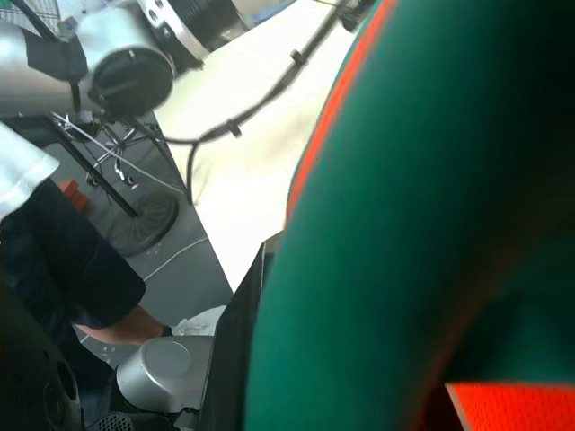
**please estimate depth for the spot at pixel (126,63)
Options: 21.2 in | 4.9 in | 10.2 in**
10.2 in

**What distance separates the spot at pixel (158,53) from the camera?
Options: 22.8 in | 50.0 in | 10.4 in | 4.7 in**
10.4 in

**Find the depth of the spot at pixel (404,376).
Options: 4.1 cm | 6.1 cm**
6.1 cm

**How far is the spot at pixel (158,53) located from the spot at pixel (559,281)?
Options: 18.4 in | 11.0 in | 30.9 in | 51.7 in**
11.0 in

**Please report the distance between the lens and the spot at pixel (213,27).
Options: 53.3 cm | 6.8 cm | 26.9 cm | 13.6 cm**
26.9 cm

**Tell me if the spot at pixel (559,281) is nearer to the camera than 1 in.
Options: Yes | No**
No

